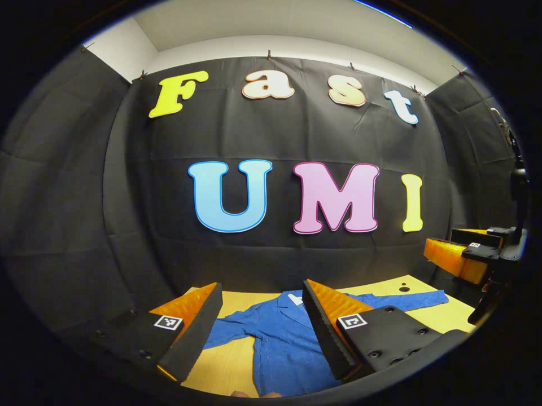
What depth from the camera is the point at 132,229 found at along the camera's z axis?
0.68 metres

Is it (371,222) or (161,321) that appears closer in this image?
(161,321)

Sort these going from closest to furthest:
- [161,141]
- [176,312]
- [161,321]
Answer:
1. [161,321]
2. [176,312]
3. [161,141]

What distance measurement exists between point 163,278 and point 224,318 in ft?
1.64

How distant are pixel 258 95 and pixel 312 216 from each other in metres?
0.66

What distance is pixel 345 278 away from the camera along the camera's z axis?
707mm

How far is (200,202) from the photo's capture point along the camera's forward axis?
27.14 inches

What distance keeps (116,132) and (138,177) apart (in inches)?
12.43

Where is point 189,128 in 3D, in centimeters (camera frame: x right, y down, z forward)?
(-35.3, -37.8, 67.4)

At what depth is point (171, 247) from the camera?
71.8 cm

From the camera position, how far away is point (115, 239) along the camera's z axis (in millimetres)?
591

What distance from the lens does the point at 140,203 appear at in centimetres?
69.4

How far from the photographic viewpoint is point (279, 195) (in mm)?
703

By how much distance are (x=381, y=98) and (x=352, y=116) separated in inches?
13.73

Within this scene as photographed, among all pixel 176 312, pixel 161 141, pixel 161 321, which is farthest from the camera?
pixel 161 141

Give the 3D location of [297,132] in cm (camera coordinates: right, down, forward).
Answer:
(11.3, -33.6, 69.9)

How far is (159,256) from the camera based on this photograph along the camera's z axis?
0.73 metres

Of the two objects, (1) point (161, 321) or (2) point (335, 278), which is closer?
(1) point (161, 321)

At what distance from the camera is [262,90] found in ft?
2.28

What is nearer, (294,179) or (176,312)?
(176,312)

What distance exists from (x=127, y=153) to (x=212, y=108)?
485 millimetres

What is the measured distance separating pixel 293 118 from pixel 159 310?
0.81 metres

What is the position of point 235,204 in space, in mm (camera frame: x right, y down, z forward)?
(-140, 6, 697)
